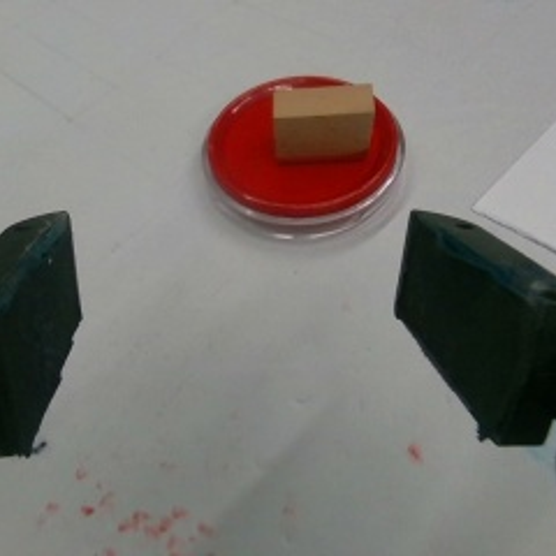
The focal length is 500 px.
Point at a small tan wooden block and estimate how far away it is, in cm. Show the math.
Location: (320, 119)
Opposite edges: (275, 125), (374, 120)
Apparent span = sqrt((374 - 275)**2 + (125 - 120)**2) = 99 px
Real span ~ 3.5 cm
Distance = focal length * real span / apparent span = 500 * 3.5 / 99 = 17.7 cm
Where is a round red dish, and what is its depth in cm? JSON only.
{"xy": [239, 161], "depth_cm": 20.2}
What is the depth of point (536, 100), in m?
0.213
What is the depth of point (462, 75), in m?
0.228
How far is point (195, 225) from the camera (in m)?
0.206
